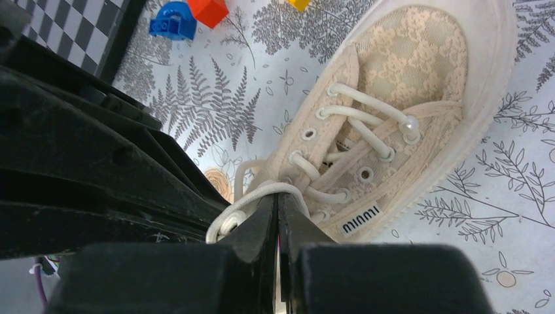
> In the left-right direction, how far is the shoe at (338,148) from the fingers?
Right by 0.033 m.
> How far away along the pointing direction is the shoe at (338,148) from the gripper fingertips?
0.024 m.
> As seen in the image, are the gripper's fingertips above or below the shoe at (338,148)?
Below.
